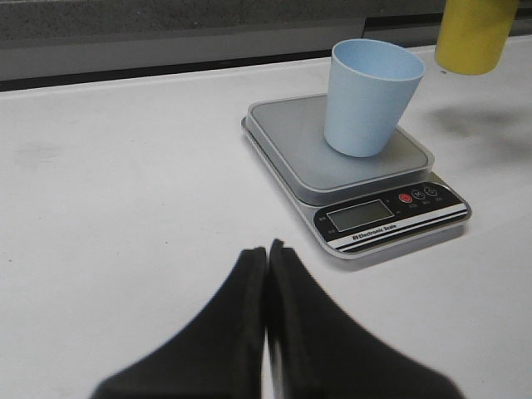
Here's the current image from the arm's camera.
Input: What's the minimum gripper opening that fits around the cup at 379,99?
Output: 6.5 centimetres
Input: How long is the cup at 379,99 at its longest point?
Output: 10.1 centimetres
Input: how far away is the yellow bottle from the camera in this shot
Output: 38.2 centimetres
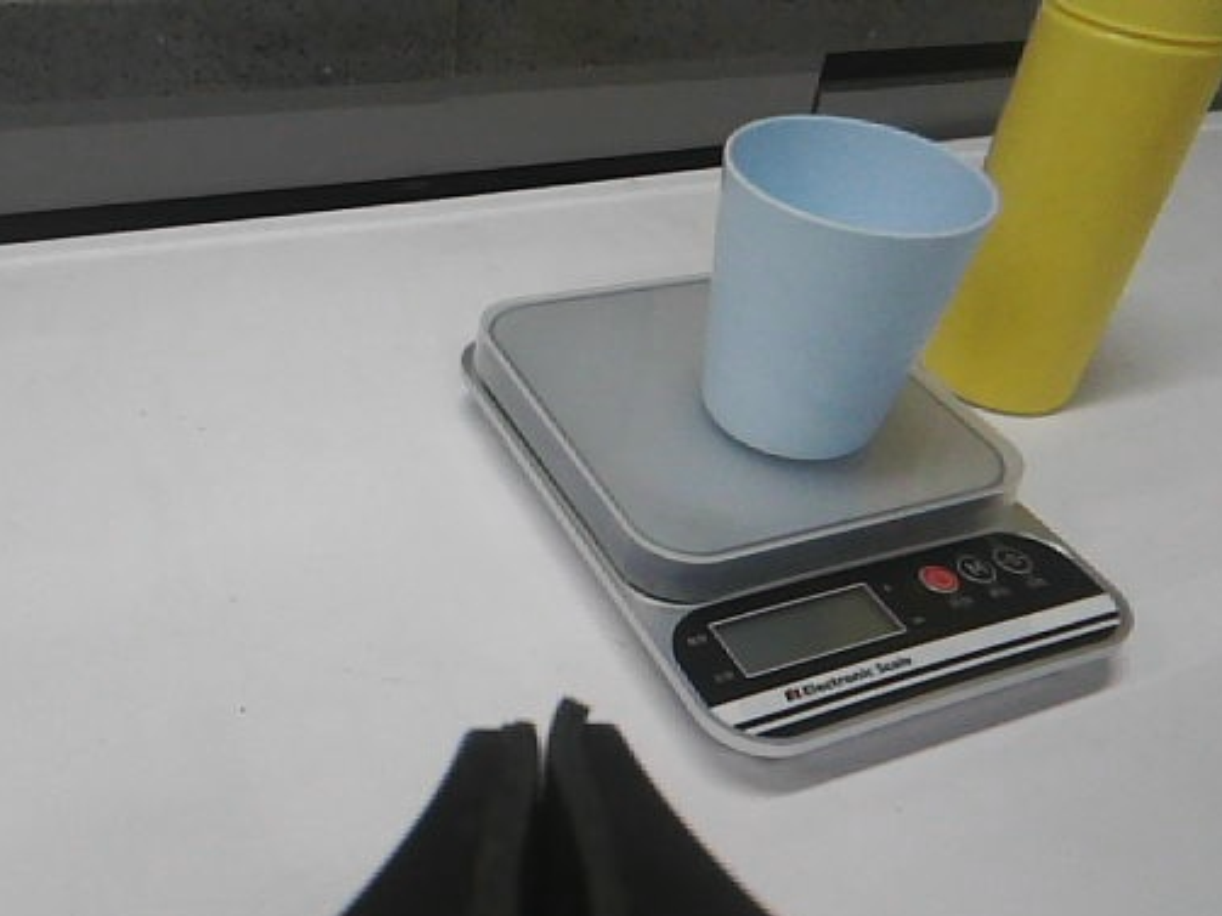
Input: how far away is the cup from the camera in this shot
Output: 30.9 centimetres
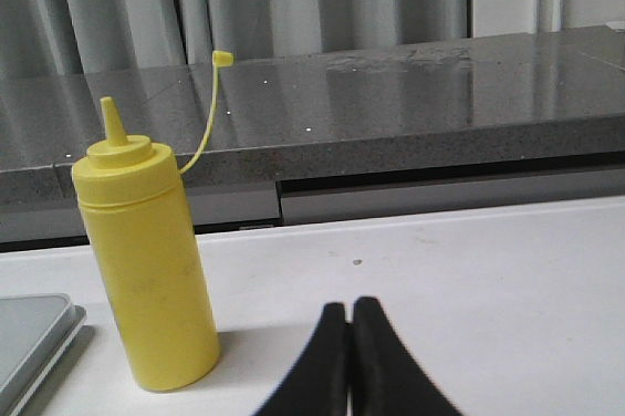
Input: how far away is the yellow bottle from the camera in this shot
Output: 33.1 centimetres
